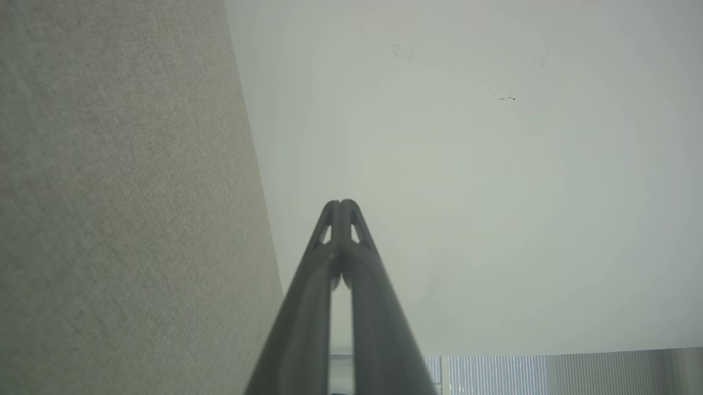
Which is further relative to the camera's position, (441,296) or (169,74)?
(441,296)

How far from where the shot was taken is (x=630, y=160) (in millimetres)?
644

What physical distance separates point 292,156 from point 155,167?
0.474 metres

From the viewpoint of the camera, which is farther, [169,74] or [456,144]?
[456,144]

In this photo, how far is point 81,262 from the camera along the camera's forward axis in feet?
0.452

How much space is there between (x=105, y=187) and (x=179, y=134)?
3.09 inches

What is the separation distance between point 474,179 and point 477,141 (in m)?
0.107

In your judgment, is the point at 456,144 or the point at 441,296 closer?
the point at 456,144

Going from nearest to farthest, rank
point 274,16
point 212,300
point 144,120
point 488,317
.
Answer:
point 144,120, point 212,300, point 274,16, point 488,317

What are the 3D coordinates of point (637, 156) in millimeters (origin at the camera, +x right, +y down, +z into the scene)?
(728, -82, 639)

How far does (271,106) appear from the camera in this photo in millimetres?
591

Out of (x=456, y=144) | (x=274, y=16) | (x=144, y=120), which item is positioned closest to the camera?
(x=144, y=120)

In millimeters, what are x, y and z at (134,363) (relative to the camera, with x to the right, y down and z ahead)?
(-146, 119, 173)

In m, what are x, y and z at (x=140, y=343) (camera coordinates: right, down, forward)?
(-0.145, 0.108, 0.179)

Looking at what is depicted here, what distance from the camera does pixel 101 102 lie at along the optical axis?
0.482ft

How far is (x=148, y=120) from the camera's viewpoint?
183 millimetres

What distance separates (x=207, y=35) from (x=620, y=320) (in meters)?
1.480

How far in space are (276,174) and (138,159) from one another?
51.4 centimetres

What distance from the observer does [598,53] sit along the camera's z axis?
52.3 cm

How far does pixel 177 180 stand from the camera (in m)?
0.213

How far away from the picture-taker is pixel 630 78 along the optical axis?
544 mm

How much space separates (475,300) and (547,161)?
0.529 m

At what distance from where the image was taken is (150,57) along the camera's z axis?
183mm
